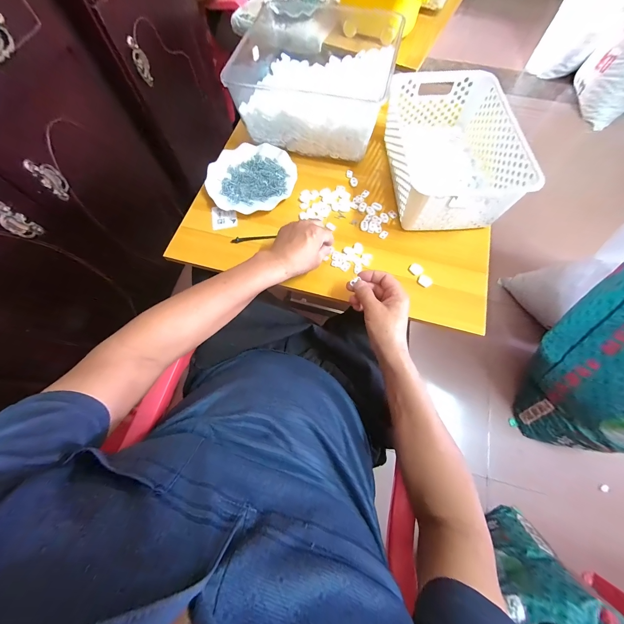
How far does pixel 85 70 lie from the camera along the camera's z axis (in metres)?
0.58

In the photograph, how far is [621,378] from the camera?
23.51 inches

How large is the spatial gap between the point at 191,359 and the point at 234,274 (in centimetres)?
19.6

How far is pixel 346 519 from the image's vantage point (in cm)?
24.7

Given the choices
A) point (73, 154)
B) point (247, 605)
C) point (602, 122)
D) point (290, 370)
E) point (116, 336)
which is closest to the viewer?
point (247, 605)

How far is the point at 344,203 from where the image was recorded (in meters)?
0.54

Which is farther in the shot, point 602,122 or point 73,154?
point 602,122

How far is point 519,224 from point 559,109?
1.948ft

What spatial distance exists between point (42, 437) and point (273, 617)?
214 mm

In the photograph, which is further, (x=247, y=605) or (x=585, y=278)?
(x=585, y=278)

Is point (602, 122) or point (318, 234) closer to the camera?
point (318, 234)

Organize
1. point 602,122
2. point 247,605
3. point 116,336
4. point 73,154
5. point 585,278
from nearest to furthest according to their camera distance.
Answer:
point 247,605 < point 116,336 < point 73,154 < point 585,278 < point 602,122

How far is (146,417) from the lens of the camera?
1.307 feet

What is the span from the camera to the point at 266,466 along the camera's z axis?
258 millimetres

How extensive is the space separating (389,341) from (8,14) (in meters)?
0.79

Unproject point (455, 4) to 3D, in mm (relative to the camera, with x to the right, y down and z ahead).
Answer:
(442, -952, 820)

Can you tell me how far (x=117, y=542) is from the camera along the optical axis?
16.7 centimetres

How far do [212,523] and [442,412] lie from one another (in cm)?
106.2

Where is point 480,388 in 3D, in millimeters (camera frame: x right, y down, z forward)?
(591, 269, 931)

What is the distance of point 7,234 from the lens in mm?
486

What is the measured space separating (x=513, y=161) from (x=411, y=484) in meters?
0.55

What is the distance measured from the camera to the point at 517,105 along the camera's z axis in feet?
4.89

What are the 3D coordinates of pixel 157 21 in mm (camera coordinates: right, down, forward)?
(-394, -742, 677)
